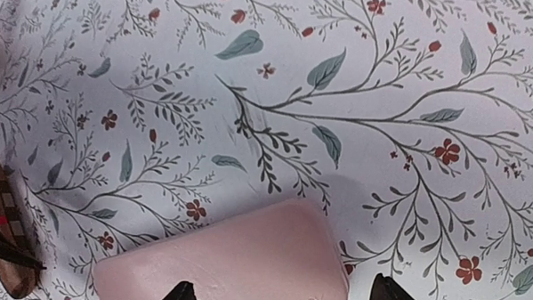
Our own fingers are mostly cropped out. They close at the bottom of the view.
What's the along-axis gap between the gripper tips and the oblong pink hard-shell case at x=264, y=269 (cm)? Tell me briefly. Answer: About 4.1 cm, forward only.
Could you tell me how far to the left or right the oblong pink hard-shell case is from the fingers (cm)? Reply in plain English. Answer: Roughly 0.9 cm to the left for the oblong pink hard-shell case.
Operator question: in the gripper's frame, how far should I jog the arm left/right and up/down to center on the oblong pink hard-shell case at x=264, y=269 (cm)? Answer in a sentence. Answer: Move the gripper 0.9 cm to the left and 3.4 cm down.
